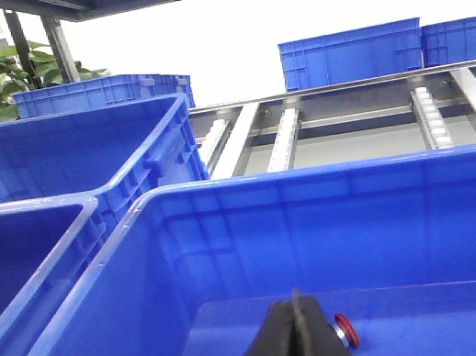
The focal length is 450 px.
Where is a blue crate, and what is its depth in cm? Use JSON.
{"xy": [100, 92], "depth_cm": 154.2}
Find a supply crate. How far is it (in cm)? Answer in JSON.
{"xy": [110, 153], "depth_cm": 81.6}
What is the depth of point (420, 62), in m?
1.393
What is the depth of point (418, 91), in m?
1.047
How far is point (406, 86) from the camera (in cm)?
106.3
